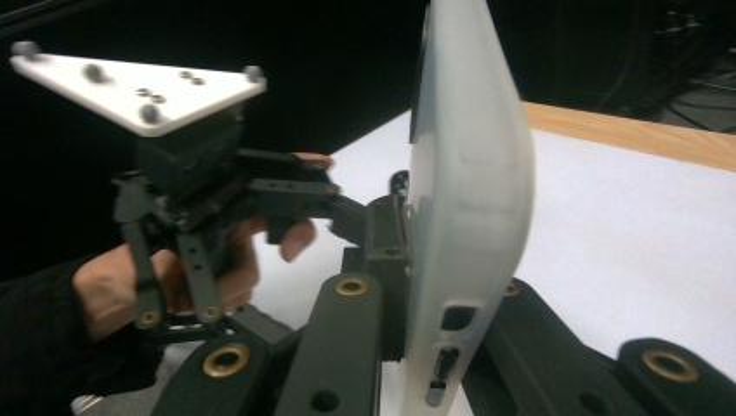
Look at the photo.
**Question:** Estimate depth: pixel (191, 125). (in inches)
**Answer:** 7.2 in.

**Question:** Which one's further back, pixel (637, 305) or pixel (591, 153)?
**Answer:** Pixel (591, 153).

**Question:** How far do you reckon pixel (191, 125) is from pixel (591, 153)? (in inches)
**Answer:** 16.0 in.

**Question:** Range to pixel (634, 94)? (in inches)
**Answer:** 53.8 in.

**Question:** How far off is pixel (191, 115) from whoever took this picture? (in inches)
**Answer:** 6.3 in.

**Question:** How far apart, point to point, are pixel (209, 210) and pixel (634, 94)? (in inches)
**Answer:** 64.3 in.

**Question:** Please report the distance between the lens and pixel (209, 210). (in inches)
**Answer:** 7.5 in.

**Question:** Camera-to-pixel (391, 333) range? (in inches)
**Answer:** 3.0 in.

